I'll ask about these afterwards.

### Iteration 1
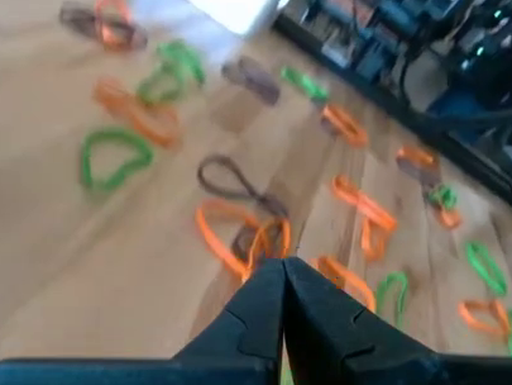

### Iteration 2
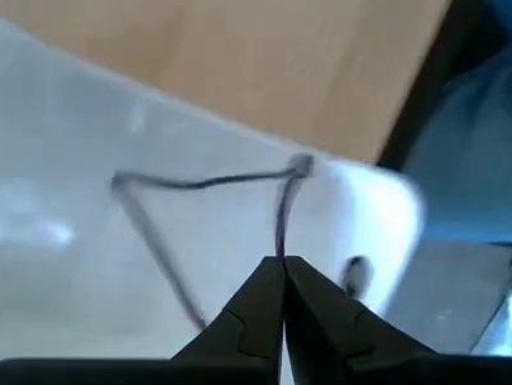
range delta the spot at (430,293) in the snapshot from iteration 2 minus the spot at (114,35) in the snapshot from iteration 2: 110 cm

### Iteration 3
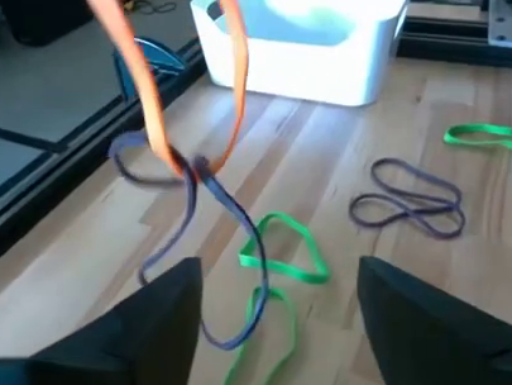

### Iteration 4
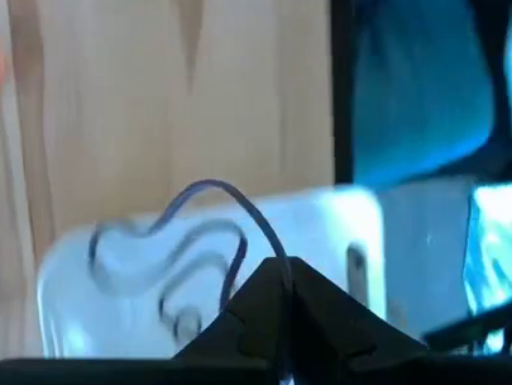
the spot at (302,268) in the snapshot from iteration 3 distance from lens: 25 cm
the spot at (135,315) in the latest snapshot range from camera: 26 cm
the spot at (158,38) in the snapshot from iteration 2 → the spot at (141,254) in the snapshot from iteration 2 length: 11 cm
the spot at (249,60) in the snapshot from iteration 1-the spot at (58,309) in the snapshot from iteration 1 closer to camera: the spot at (58,309) in the snapshot from iteration 1
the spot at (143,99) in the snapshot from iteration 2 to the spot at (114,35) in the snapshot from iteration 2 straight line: 3 cm
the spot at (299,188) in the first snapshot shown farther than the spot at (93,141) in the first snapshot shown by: 10 cm
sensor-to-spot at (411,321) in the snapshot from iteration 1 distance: 32 cm
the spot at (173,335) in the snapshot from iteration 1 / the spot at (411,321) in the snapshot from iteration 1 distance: 20 cm
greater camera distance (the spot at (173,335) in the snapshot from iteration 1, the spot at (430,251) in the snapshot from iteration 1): the spot at (430,251) in the snapshot from iteration 1
